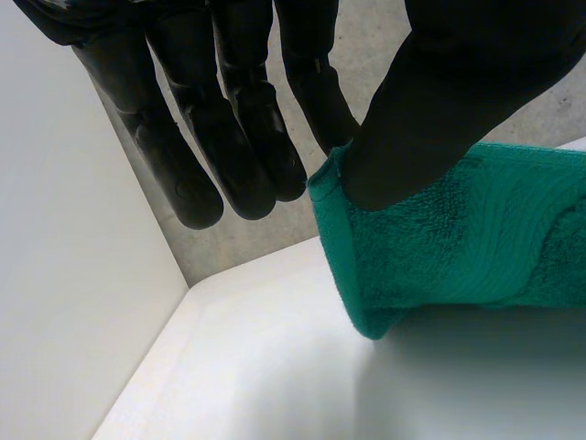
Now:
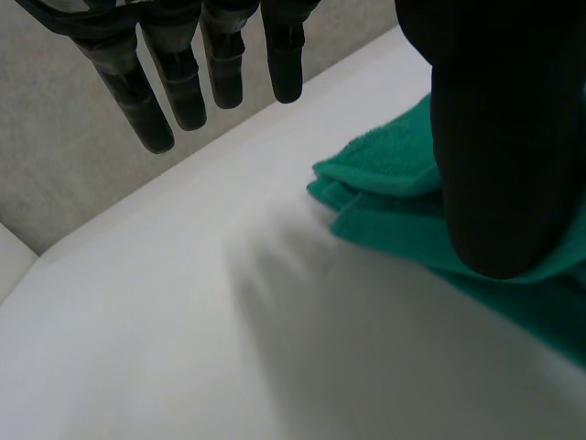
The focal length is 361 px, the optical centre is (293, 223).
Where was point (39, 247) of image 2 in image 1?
[191, 279]
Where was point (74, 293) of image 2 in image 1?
[260, 336]
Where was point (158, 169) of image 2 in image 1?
[313, 232]
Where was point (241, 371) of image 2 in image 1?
out of view
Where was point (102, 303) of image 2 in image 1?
[304, 355]
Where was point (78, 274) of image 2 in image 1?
[254, 317]
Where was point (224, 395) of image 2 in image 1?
out of view
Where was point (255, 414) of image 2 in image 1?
out of view
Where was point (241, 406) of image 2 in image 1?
out of view
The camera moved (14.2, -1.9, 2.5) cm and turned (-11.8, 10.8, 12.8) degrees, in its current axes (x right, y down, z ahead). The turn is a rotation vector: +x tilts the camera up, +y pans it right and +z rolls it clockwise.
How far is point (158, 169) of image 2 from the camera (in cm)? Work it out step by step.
Match in image 1: (313, 232)
Lens distortion: small
Without the rotation = (313, 232) rotated by (11.8, -10.8, -12.8) degrees = (238, 160)
Parallax in x = 238 - 158 = 80 px
Pixels from centre = 238 - 293 = -55 px
Depth = (focal length * move right - pixels from centre * move ahead) / parallax = (361 * 14.2 - (-55) * 2.5) / 80 = (5126.2 - (-137.5)) / 80 = 5263.7 / 80 = 65.8 cm
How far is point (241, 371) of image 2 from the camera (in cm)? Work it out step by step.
Match in image 1: out of view, so can't triangulate
Estimated depth ~ 18.9 cm
